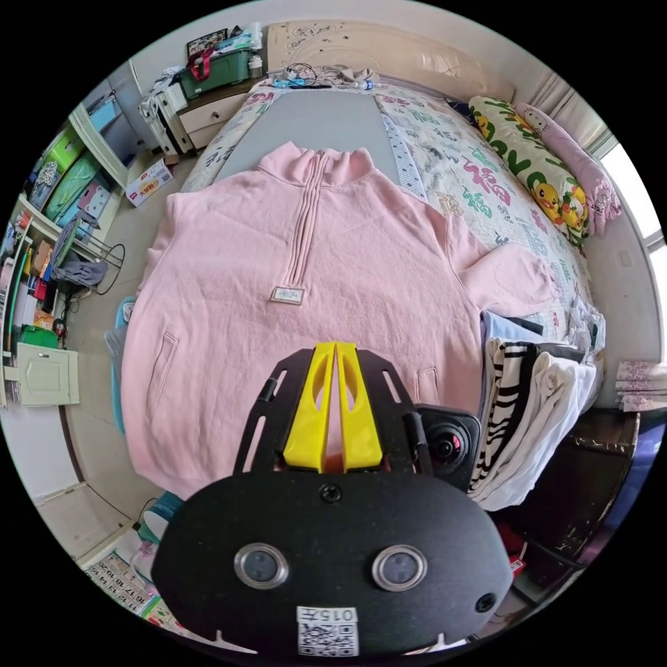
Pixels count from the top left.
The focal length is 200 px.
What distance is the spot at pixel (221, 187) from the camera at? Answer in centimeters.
around 34.4 cm
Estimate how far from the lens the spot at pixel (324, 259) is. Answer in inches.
around 12.7 in
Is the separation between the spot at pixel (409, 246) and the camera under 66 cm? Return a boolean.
true
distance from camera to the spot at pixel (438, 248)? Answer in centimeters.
around 34.9 cm
